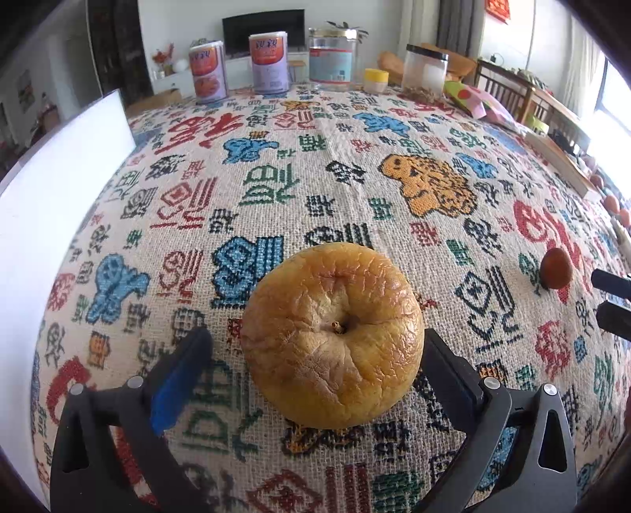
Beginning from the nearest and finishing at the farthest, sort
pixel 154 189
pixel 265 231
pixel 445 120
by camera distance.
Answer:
pixel 265 231, pixel 154 189, pixel 445 120

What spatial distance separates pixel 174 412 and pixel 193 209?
5.75 inches

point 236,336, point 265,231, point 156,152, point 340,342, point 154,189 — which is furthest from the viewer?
point 156,152

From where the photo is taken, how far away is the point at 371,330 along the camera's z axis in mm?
76

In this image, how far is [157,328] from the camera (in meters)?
0.112

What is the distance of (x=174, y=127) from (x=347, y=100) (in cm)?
27.5

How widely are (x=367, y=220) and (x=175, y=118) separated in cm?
37.4

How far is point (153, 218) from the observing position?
164 millimetres

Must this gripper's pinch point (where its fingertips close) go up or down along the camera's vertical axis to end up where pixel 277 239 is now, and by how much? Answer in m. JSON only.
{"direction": "up", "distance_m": 0.048}

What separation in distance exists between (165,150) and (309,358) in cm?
29.6

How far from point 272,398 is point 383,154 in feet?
0.734

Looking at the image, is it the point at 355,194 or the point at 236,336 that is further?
the point at 355,194

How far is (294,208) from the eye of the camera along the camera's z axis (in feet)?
0.545

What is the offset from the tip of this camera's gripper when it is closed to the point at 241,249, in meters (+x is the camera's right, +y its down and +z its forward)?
(-0.043, -0.042, 0.014)

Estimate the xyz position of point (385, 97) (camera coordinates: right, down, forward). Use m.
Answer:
(0.133, -0.298, 0.357)

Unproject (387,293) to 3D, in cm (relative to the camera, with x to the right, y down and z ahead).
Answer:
(2.5, 1.1, 8.0)

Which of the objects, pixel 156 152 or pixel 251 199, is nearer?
pixel 251 199

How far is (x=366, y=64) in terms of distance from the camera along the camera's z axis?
1.983 meters

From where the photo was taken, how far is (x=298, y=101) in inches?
12.56

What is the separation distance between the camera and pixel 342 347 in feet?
0.239

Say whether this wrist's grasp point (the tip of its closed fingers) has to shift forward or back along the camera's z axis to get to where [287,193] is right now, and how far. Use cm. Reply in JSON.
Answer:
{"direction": "forward", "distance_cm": 4.6}

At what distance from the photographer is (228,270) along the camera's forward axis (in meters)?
0.136

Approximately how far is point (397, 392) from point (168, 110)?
21.70 inches

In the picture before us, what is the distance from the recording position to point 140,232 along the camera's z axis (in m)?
0.156

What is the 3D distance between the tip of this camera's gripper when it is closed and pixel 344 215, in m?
0.075

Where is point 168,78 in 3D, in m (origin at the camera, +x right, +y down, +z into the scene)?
(-1.610, -2.052, 1.792)
